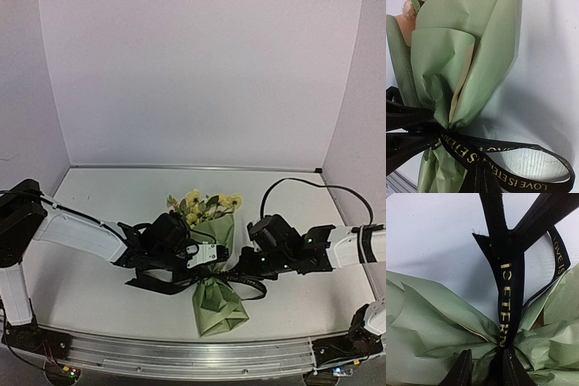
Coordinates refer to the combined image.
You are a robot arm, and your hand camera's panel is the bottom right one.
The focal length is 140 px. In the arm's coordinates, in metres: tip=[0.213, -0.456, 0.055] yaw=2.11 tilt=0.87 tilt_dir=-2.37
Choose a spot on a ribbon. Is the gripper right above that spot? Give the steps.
Ribbon: at (506, 306)
Going straight down, the gripper lands at: (495, 352)
Error right in the picture ≈ 0.015 m
Error up in the picture ≈ 0.032 m
Picture right, in the arm's axes = (cos(yaw), sin(yaw)) = (cos(2.11), sin(2.11)) = (-0.513, 0.858)
Picture up, in the arm's axes = (-sin(yaw), cos(yaw)) = (-0.858, -0.513)
Move = error right * picture right + error up * picture up = 0.015 * (-0.513, 0.858) + 0.032 * (-0.858, -0.513) = (-0.035, -0.004) m
New position = tip + move = (0.213, -0.456) + (-0.035, -0.004) = (0.178, -0.460) m
Distance to move = sqrt((-0.035)^2 + (-0.004)^2) = 0.035 m
Lined up (within 0.02 m)? 0.035 >= 0.02, so no
